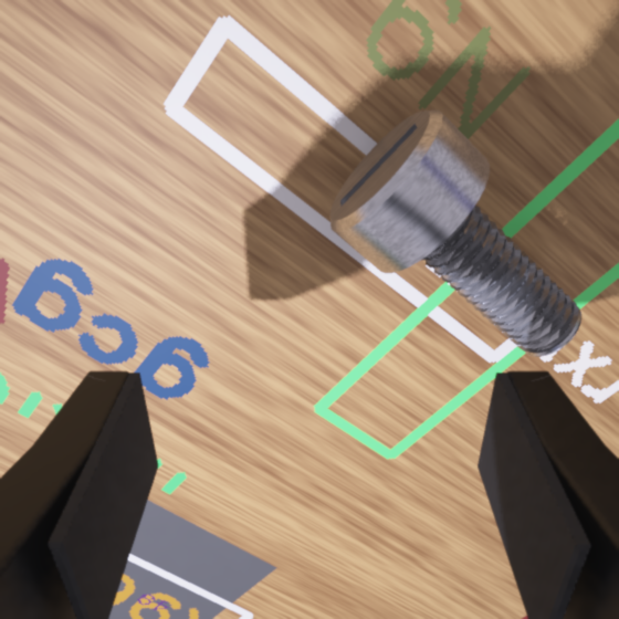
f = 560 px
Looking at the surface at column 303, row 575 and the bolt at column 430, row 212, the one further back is the surface at column 303, row 575.
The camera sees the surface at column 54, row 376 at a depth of 15.7 cm.
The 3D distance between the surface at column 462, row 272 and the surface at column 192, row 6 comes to 7.6 cm.
